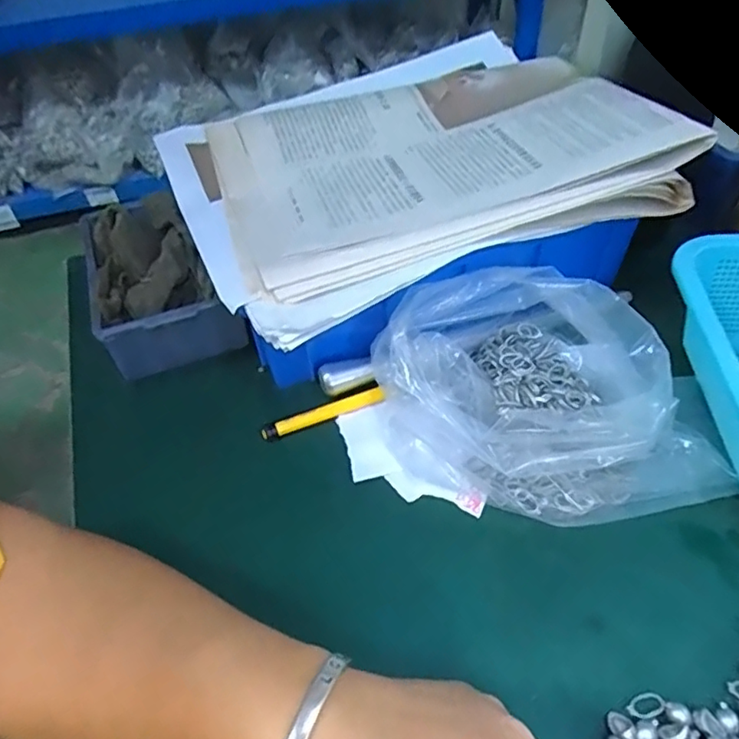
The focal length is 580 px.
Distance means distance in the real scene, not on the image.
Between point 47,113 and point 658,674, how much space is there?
210.6 cm

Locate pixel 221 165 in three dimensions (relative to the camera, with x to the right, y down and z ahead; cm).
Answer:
(-10.1, -13.9, 39.7)

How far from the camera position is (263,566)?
1.115 feet

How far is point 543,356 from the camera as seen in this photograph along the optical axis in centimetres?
37.5

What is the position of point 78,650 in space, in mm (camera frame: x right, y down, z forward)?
(-109, 105, 218)

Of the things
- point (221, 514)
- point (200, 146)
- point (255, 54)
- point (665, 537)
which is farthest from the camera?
point (255, 54)

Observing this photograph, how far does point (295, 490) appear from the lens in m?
0.35

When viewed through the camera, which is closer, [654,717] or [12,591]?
[12,591]

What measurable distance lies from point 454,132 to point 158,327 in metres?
0.24

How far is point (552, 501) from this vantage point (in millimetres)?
331

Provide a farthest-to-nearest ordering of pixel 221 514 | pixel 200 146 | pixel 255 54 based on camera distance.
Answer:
pixel 255 54, pixel 200 146, pixel 221 514

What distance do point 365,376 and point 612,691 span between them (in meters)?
0.22

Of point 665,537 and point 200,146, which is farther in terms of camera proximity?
point 200,146

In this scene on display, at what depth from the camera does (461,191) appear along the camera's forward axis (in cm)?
34.5

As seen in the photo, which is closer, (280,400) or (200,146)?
(280,400)

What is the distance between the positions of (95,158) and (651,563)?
2.00 metres

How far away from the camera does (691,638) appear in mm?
285

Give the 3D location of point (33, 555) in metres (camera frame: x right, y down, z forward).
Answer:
(-0.141, 0.078, 0.244)

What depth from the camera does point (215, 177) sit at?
404 millimetres

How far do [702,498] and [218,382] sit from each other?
305 millimetres

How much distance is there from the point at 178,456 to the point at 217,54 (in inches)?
63.22

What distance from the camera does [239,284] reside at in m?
0.32

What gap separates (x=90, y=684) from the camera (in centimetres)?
21.2
